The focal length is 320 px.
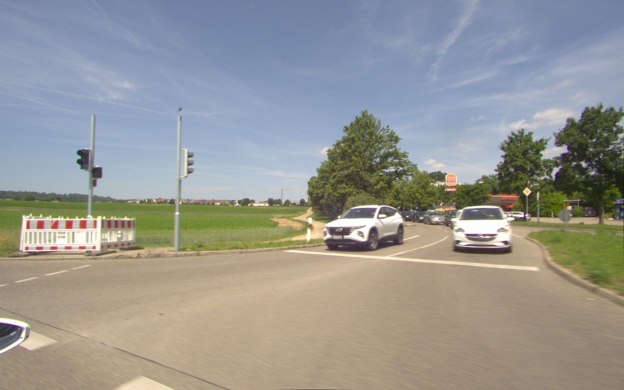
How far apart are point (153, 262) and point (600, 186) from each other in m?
38.9

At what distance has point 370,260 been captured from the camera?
9.13 m

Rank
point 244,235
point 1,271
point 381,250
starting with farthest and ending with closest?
point 244,235 → point 381,250 → point 1,271

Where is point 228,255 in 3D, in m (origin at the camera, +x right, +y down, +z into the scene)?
(-2.71, 1.68, 10.30)

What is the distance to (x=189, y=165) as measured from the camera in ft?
34.7

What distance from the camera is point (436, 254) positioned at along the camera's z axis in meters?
10.1

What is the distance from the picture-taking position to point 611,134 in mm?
28621

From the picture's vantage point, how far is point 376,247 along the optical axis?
11.5 m

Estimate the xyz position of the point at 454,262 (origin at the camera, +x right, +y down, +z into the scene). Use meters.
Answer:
(3.75, 1.56, 8.41)

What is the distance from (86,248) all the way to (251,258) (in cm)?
492

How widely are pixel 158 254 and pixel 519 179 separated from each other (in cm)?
4576

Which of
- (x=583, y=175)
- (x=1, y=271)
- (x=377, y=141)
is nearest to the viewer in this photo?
(x=1, y=271)

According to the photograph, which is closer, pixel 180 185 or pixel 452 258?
pixel 452 258

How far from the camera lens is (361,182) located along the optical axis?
3027 cm

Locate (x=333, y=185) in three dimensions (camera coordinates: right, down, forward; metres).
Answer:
(1.98, -1.44, 30.17)

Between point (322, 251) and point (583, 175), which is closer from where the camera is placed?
point (322, 251)

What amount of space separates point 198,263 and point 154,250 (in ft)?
11.2

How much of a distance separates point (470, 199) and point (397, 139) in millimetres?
28858

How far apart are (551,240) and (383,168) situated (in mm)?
21081

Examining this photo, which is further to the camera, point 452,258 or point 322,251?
point 322,251

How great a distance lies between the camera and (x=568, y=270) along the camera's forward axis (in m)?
6.50

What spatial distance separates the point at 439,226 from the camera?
1220 inches

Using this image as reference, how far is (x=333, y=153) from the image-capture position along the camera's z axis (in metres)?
32.2
